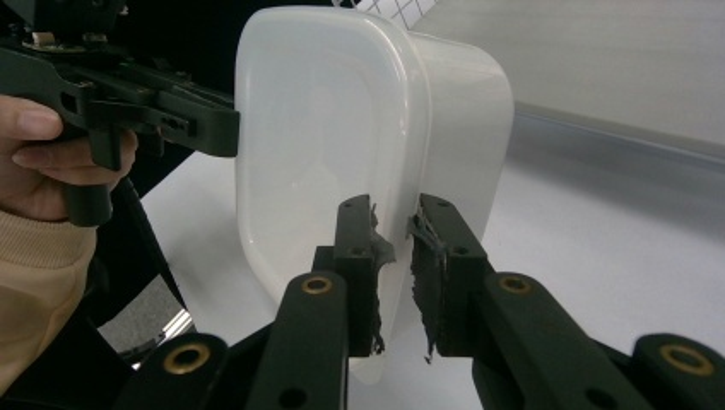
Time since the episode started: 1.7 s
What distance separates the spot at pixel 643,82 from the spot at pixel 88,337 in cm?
roughly 55.4 cm
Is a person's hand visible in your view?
Yes, at the left.
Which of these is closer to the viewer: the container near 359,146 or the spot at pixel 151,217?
The container near 359,146 is nearer the lens.
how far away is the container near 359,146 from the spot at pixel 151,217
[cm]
Estimated: 41.4 cm.
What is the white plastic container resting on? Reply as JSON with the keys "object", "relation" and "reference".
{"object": "white plastic container", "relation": "on", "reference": "pale table"}
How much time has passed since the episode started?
1.7 s have passed since the episode started.
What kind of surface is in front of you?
It is a smooth, pale tabletop.
